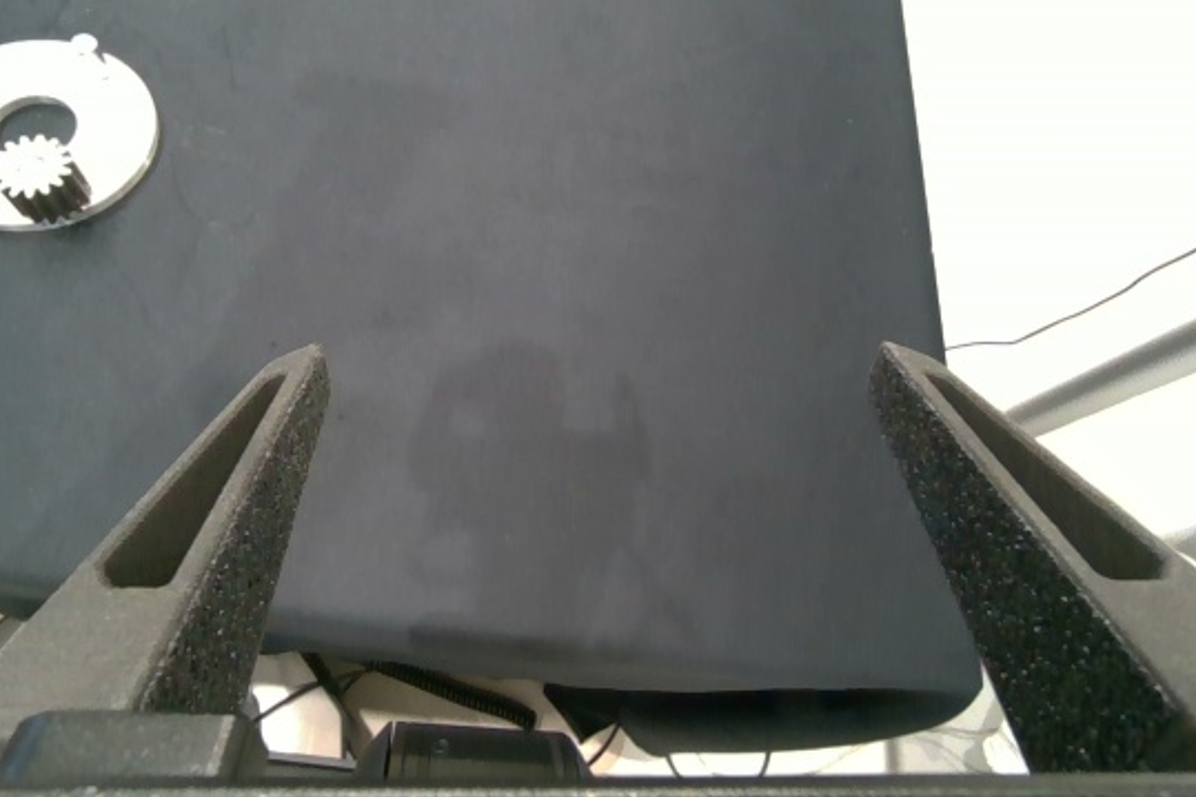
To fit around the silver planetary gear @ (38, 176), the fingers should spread 38 millimetres.
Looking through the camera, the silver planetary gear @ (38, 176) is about 387 millimetres away.
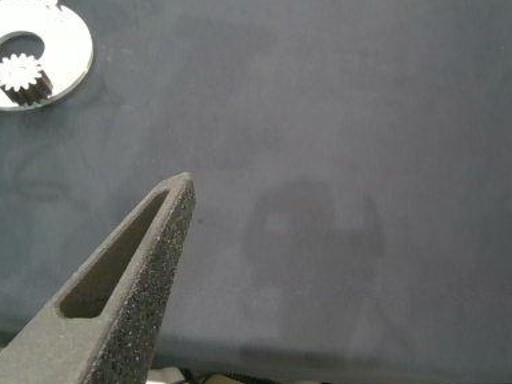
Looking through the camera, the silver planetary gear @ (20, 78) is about 392 millimetres away.
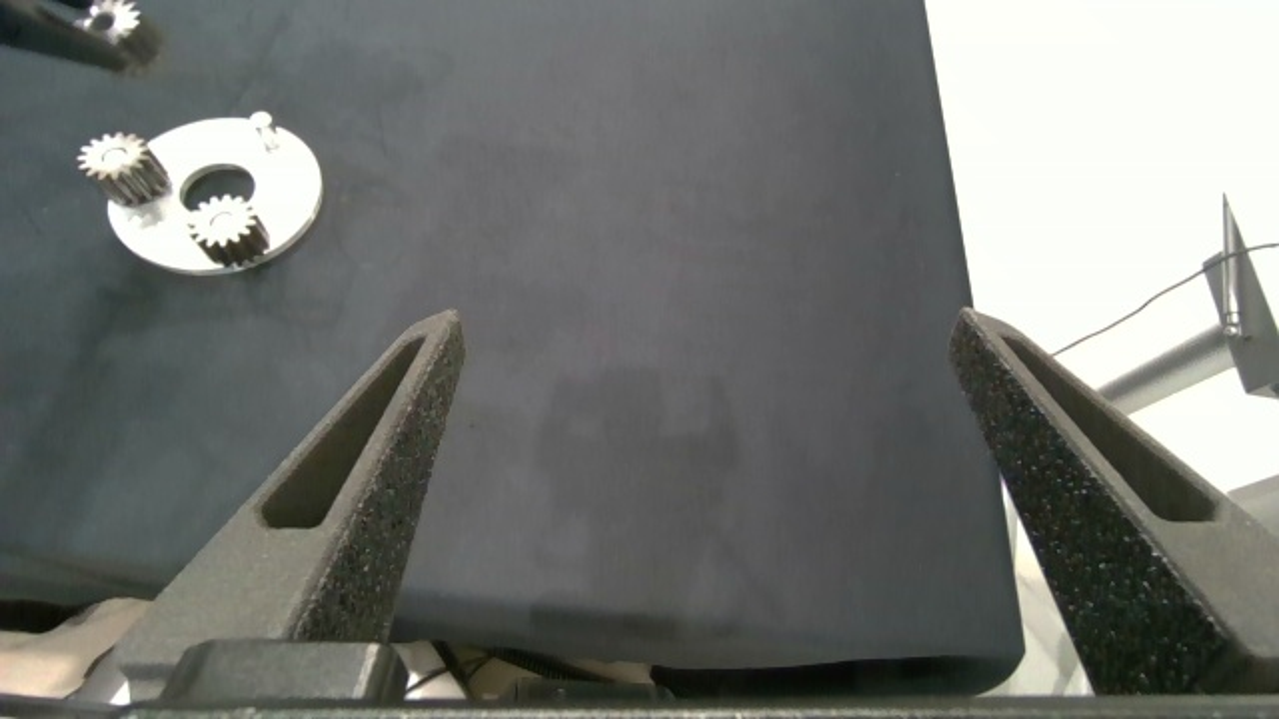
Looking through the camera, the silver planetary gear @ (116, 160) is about 420 millimetres away.
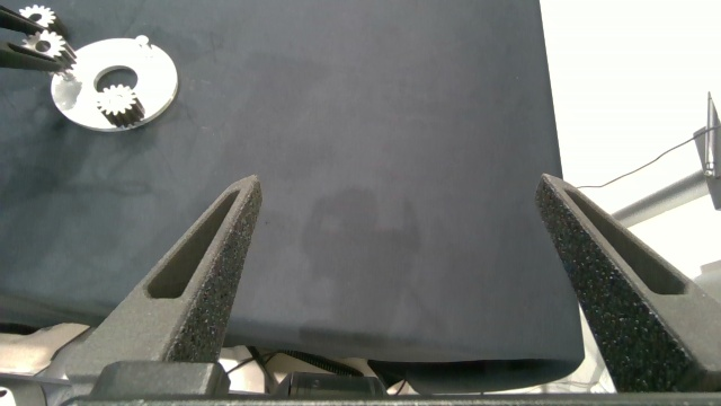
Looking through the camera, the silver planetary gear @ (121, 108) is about 399 millimetres away.
